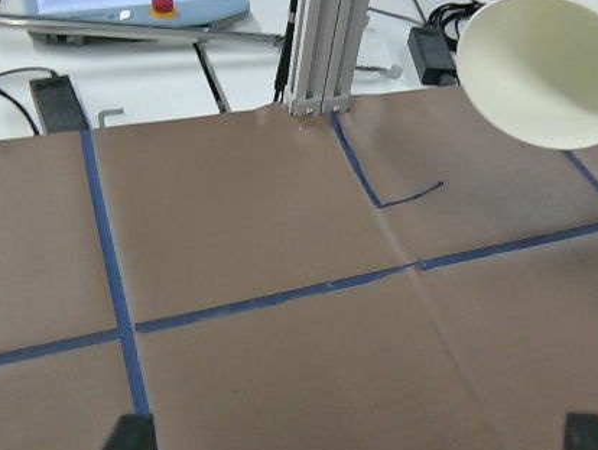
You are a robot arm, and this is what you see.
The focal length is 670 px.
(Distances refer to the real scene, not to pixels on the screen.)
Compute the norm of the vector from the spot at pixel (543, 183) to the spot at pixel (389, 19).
Straight line: 0.443 m.
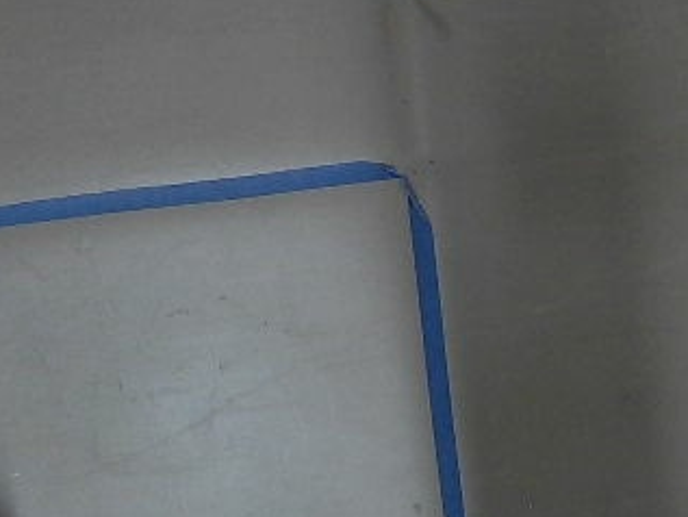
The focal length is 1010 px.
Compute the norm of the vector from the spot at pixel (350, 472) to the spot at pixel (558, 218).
Straight line: 0.156 m.
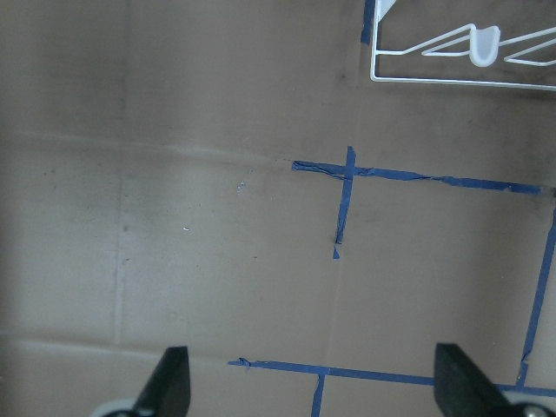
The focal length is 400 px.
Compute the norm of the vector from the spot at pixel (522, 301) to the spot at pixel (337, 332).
Straight line: 0.218 m.
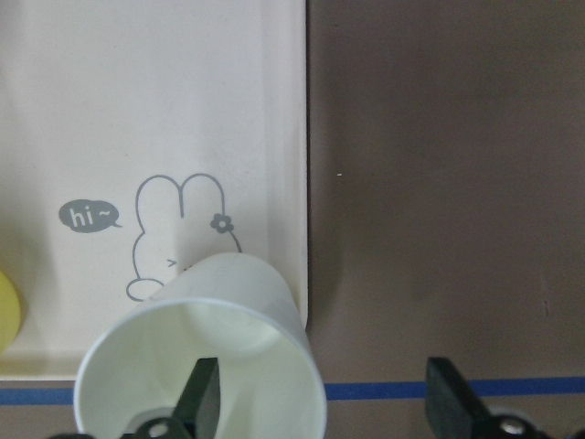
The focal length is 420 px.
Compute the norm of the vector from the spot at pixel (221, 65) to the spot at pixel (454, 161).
Straight line: 0.115 m.
